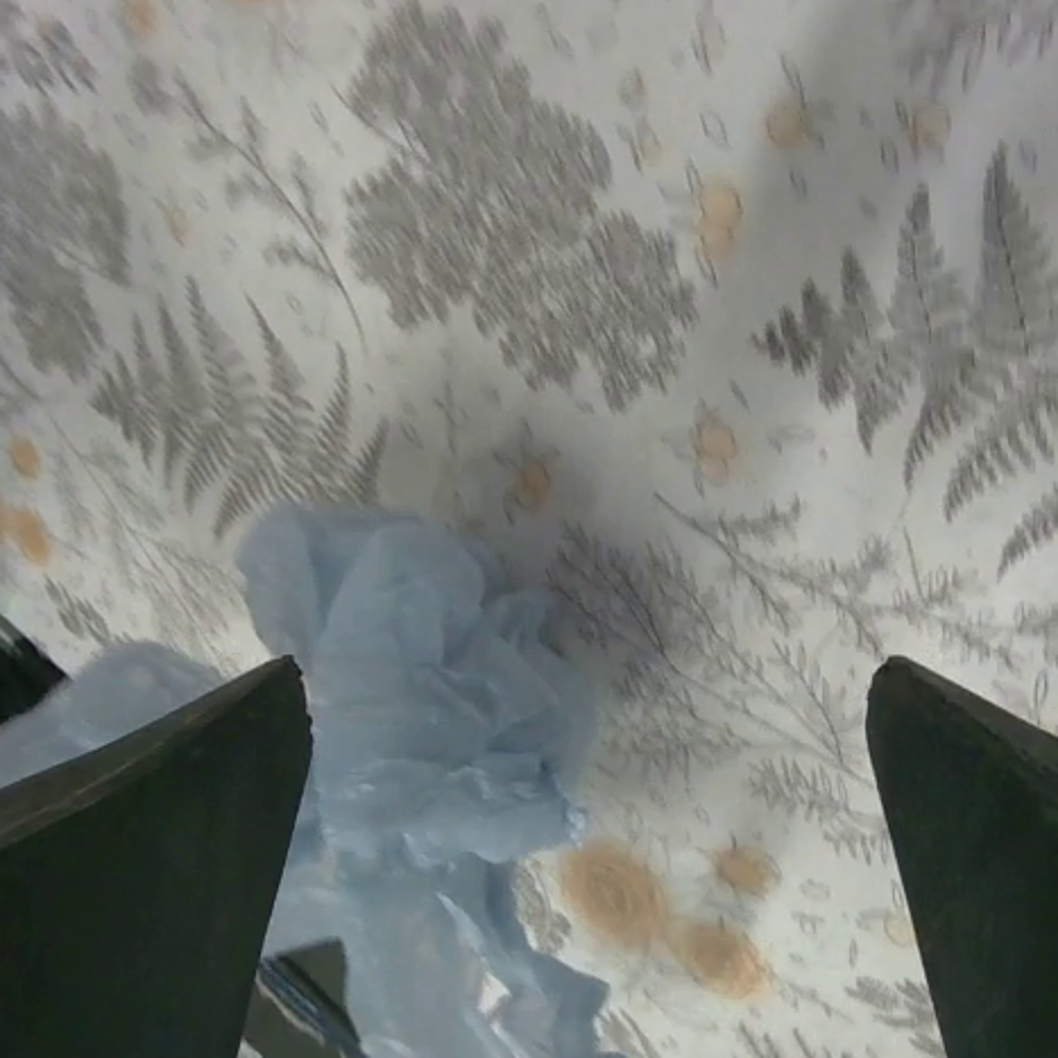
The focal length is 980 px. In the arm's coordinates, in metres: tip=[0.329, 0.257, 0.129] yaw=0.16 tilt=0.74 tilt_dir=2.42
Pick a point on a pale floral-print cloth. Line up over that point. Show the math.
Pale floral-print cloth: at (952, 334)
Where the gripper would land: (835, 490)
Offset right in the image ≈ 0.025 m
Offset up in the image ≈ 0.041 m
Image right, in the arm's axes = (cos(yaw), sin(yaw)) = (cos(0.16), sin(0.16)) = (0.987, 0.159)
Image up, in the arm's axes = (-sin(yaw), cos(yaw)) = (-0.159, 0.987)
Move = offset right · image right + offset up · image up = 0.025 · (0.987, 0.159) + 0.041 · (-0.159, 0.987) = (0.018, 0.044) m
New position = tip + move = (0.329, 0.257) + (0.018, 0.044) = (0.347, 0.301) m
Length of the move = √(0.018² + 0.044²) = 0.048 m
Lined up already (within 0.02 m)? 0.048 ≥ 0.02, so no
